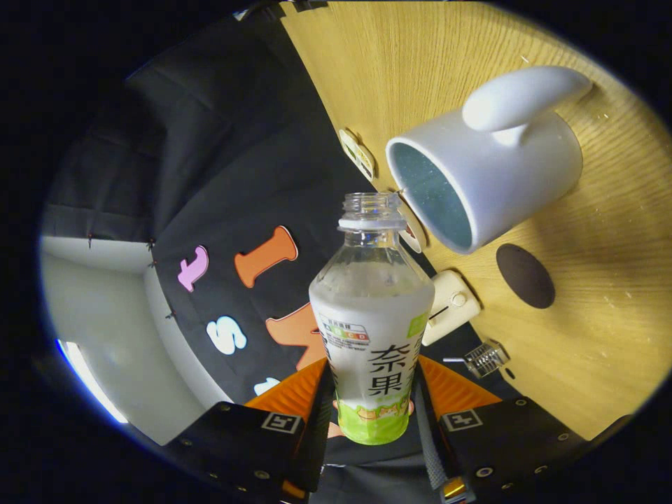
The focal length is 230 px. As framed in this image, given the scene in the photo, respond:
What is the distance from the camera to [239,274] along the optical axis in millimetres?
922

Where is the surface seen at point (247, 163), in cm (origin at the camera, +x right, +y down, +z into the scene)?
(-44.6, -49.0, 98.5)

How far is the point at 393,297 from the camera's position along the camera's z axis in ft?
0.281

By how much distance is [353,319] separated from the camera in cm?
8.6

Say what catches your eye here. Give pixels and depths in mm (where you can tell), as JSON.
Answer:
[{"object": "thick handle", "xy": [521, 97]}, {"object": "dark brown round coaster", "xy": [524, 274], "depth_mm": 187}, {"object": "light wooden table", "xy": [619, 280]}]

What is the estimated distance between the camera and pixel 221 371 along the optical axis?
953 millimetres

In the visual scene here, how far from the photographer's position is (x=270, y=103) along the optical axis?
2.702 feet

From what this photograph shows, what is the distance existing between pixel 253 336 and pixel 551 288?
99.3 cm

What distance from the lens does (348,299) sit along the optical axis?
0.088 meters

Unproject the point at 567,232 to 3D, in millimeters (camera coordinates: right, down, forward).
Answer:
(161, -19, 99)

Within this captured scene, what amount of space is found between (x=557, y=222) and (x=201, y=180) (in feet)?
4.390

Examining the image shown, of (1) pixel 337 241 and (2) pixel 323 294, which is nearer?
(2) pixel 323 294

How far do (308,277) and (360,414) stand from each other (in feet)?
2.359

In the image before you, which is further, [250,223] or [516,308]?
[250,223]

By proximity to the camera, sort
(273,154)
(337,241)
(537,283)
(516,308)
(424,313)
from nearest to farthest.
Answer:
(424,313), (537,283), (516,308), (337,241), (273,154)

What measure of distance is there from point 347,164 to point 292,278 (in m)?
0.542

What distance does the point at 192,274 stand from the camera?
1047 mm

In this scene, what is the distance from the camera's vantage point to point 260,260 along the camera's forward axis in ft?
2.930
